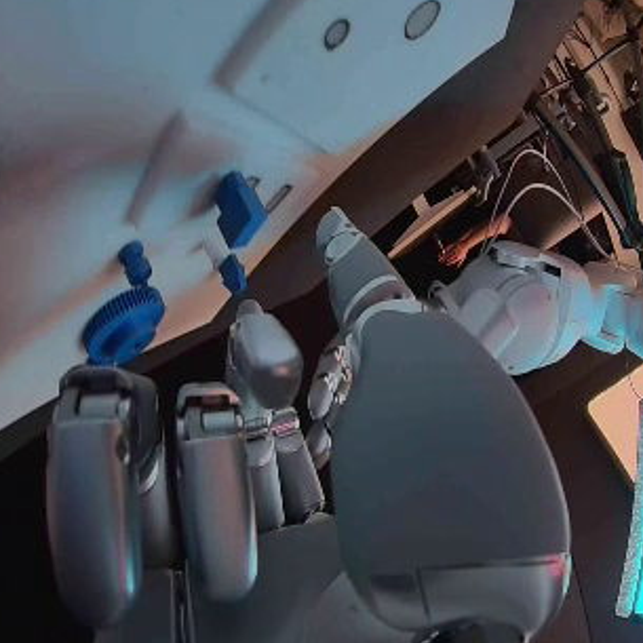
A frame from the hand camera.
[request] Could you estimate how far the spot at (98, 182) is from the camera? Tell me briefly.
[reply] Looks like 3.3 in.
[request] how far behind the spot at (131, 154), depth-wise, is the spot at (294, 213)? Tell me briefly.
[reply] Around 6.2 in, I think.
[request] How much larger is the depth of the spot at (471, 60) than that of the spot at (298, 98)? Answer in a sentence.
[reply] Depth difference is 2.3 in.
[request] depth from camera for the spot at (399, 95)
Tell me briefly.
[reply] Around 6.4 in.
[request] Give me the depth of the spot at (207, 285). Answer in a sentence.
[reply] That's 9.6 in.
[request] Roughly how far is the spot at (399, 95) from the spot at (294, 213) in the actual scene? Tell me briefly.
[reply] Just about 4.7 in.
